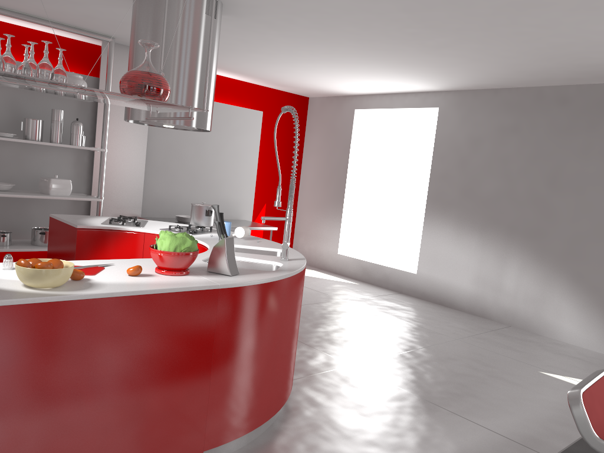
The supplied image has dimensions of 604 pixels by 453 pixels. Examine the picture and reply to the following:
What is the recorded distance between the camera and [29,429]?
1.86 meters

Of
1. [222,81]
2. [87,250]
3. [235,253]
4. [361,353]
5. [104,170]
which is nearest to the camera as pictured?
[235,253]

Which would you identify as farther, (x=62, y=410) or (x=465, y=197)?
(x=465, y=197)

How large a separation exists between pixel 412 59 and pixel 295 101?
324 centimetres

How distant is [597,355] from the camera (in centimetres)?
498

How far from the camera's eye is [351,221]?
7785 millimetres

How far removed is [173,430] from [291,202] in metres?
1.40

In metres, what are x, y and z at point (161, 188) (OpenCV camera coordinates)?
(-1.72, -0.47, 6.43)

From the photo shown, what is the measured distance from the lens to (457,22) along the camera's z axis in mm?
3742

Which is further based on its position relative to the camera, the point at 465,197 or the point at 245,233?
the point at 465,197

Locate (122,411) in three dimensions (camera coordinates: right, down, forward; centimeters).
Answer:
(-72, 74, 210)

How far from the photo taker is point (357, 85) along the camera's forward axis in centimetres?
672

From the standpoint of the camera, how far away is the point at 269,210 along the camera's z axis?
7997 millimetres

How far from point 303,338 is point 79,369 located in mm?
2722

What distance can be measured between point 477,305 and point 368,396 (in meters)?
3.04

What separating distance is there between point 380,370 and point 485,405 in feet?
2.57

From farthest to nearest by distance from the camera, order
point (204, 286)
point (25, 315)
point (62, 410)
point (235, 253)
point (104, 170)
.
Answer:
point (104, 170) > point (235, 253) > point (204, 286) > point (62, 410) > point (25, 315)

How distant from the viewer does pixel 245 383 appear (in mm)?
2532

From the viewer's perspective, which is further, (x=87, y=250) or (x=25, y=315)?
(x=87, y=250)

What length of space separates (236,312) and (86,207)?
161 inches

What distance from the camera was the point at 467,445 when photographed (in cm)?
293

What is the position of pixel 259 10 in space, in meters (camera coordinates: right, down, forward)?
(-0.32, -1.65, 4.00)

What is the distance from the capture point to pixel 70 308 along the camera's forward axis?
1897mm
